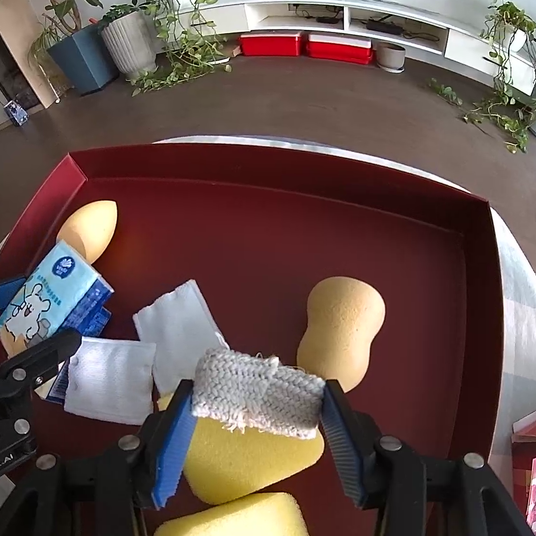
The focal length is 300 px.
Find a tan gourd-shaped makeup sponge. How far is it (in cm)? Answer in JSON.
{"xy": [340, 330], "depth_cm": 12.7}
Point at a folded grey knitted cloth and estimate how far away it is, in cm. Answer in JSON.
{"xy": [258, 395], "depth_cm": 11.1}
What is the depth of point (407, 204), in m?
0.171
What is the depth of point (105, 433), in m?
0.155
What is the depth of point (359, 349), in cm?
12.5
